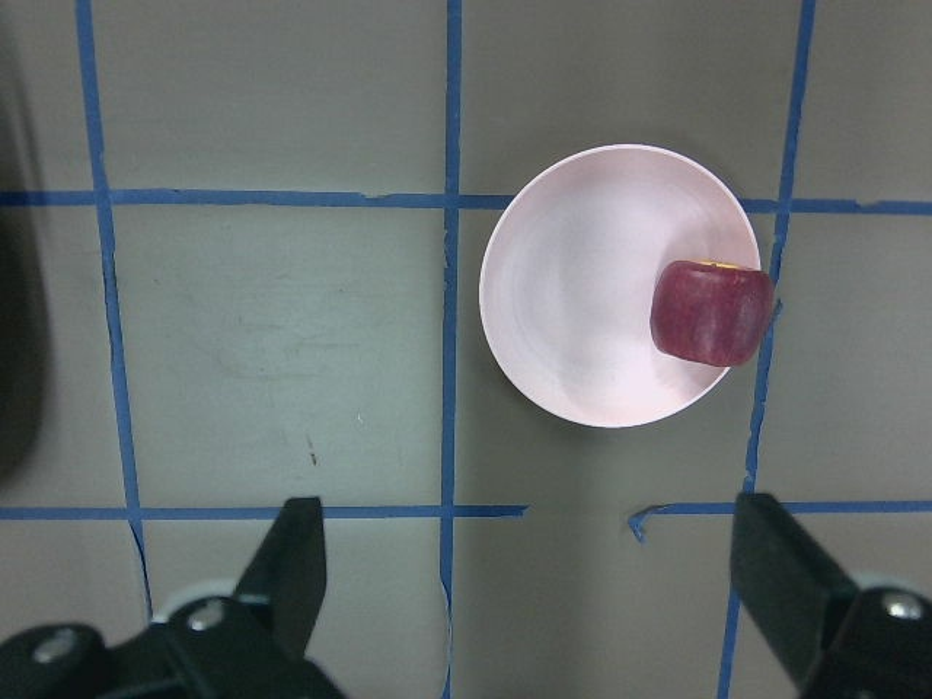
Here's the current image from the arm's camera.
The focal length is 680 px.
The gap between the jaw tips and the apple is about 12.1 in.
